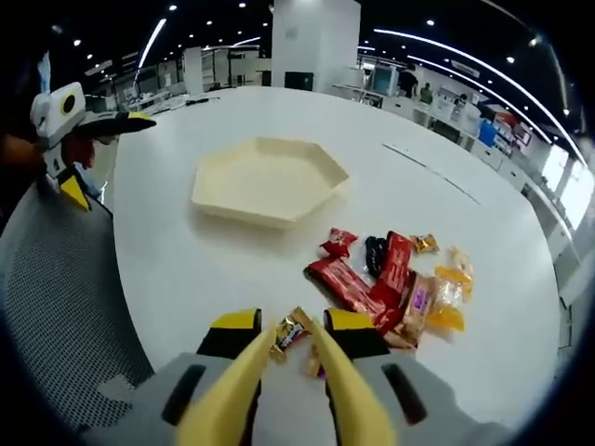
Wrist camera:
- Between the shiny wrapper @ [289, 332] and the white counter @ [187, 269], which is further from where the shot was taken?
- the white counter
- Is the small red candy @ [339, 244] farther from the camera than the point at [322, 232], or is it the other way around?
- the point at [322, 232]
- What's the range from the camera to the dark candy @ [374, 253]?
- 188 mm
- please estimate depth for the point at [284, 367]
- 119 mm
- I'm trying to figure out if the cream six-sided tray @ [268, 180] or the point at [412, 163] is closer to the camera. Which?
- the cream six-sided tray @ [268, 180]
- Estimate how far the shiny wrapper @ [289, 332] lies from the small red candy @ [339, 244] in the physical scene.
- 95 mm
- Compare the point at [383, 114] with the point at [377, 160]: which one is closer to the camera?
- the point at [377, 160]
- Guess how far the point at [235, 68] is from the lens.
- 4320 mm
